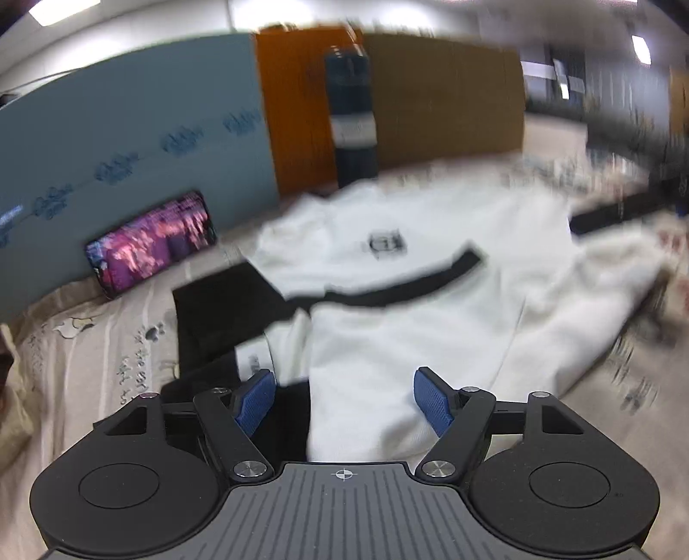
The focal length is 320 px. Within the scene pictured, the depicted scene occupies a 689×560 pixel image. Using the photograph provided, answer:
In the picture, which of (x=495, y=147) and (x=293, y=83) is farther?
(x=495, y=147)

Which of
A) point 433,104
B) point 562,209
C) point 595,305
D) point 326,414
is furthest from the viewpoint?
point 433,104

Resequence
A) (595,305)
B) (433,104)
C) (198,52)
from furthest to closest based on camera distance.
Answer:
(433,104) → (198,52) → (595,305)

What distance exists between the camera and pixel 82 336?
8.85 inches

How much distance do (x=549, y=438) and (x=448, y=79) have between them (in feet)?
2.093

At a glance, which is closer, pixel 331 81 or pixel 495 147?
pixel 331 81

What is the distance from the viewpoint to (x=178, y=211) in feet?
1.057

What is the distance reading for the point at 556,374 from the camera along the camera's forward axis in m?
0.149

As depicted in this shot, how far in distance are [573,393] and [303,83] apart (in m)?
0.494

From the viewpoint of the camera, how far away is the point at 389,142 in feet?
1.727

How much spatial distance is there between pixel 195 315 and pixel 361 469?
199 mm

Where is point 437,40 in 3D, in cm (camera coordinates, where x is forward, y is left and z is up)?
(44.0, -16.3, 47.9)

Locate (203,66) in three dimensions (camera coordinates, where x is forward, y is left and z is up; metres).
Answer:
(0.275, 0.172, 0.271)

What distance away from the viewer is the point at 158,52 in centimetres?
22.7

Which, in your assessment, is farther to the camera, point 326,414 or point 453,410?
point 326,414

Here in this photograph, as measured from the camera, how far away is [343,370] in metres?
0.171

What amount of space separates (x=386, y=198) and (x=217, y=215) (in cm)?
21.1

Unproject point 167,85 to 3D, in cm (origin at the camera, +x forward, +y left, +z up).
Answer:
(25.6, 20.3, 23.6)

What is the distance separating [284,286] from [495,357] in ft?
0.516

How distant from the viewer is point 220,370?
17.1 cm

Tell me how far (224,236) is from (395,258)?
0.235 meters

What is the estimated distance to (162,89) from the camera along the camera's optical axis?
254 millimetres

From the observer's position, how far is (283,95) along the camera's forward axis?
0.400 m
